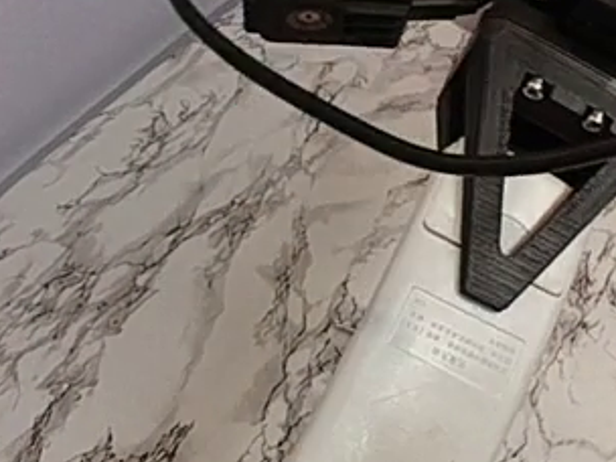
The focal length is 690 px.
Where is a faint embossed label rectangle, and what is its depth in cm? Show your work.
Pixel: (442, 335)
Edges: (443, 368), (470, 314)
Size in the image = sqrt((470 - 443)**2 + (368 - 314)**2) = 60 px
True size ~ 1.7 cm
Distance from the camera = focal length * true size / size in the image = 690 * 1.7 / 60 = 19.6 cm
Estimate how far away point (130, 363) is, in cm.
46.7
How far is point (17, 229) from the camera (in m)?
0.59
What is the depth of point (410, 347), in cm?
18.5
